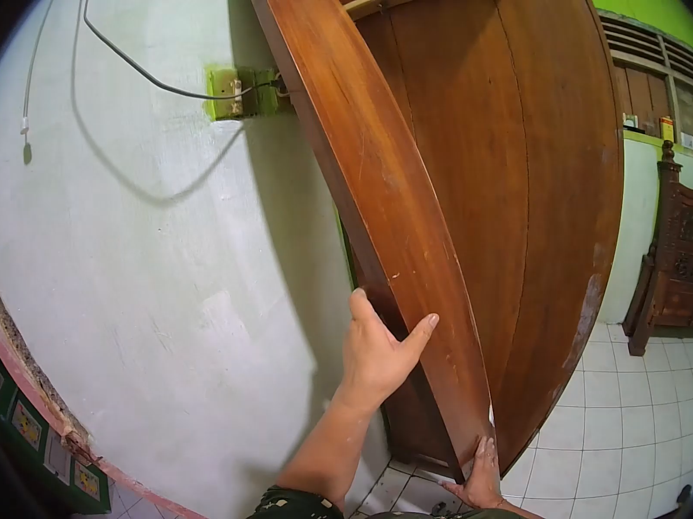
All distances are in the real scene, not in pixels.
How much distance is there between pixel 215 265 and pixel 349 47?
0.365 meters

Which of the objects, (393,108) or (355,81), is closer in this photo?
(355,81)

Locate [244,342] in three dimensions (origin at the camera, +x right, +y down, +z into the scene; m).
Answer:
(-0.169, 0.136, 0.402)

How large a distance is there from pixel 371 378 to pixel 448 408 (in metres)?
0.182

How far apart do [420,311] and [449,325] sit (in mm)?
72

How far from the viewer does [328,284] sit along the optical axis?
0.559 m

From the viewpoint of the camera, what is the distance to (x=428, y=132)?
1.224 feet

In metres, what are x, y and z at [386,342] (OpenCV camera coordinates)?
(0.041, 0.087, 0.266)

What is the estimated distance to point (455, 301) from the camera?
0.360 metres

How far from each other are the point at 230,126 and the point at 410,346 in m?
0.384

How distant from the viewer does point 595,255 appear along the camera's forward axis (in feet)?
0.893

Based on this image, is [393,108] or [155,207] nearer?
[155,207]

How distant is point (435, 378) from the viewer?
323 millimetres

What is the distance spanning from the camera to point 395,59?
0.336 metres

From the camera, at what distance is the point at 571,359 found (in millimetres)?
356

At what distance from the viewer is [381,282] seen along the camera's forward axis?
289 mm

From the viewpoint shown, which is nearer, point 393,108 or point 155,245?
point 155,245

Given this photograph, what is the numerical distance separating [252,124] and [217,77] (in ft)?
0.338

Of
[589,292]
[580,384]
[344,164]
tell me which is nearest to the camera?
[344,164]

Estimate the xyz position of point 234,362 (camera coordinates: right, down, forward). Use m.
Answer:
(-0.185, 0.168, 0.385)

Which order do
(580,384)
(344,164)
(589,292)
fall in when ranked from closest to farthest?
(344,164), (589,292), (580,384)

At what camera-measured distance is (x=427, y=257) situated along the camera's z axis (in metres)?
0.325

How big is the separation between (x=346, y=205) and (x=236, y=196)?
0.652 ft
